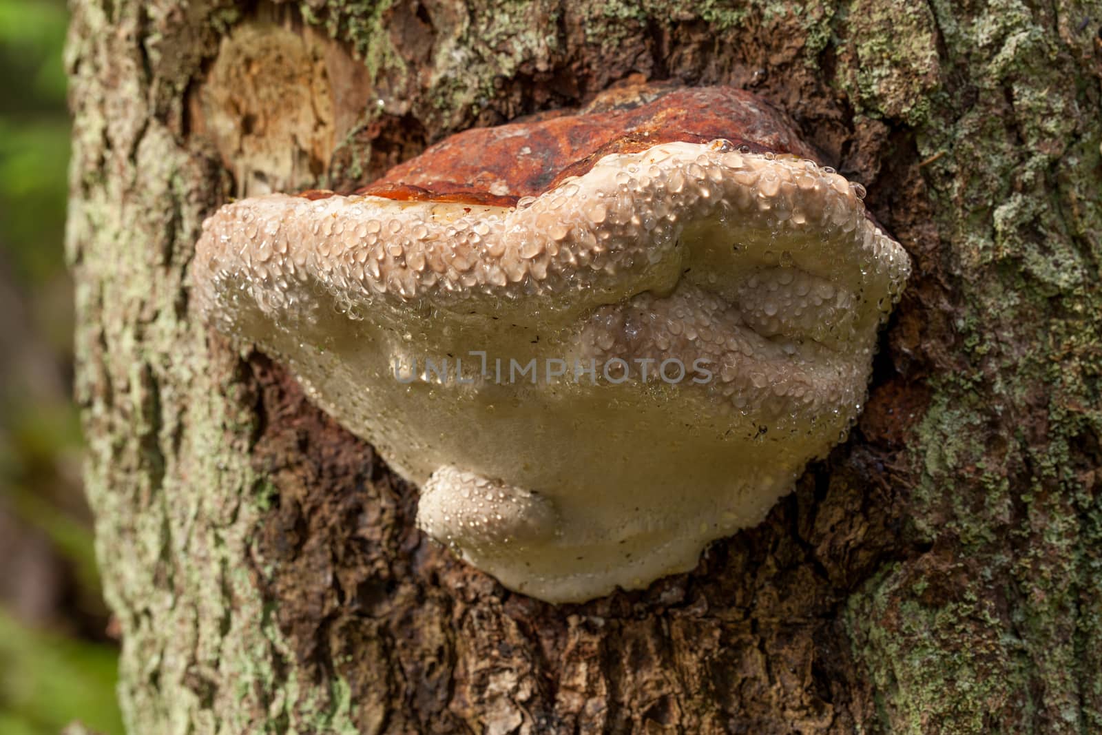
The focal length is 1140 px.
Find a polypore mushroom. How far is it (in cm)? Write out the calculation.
Location: (574, 325)
Opposite edges: (200, 303), (877, 325)
Span in pixels = √((877 − 200)² + (325 − 303)²) = 677 px
Actual span ≈ 14.5 cm
Depth = focal length × actual span / span in pixels = 1140 × 14.5 / 677 = 24.4 cm
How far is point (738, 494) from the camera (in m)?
0.277
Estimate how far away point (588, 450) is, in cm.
26.4
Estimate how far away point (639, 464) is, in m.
0.269
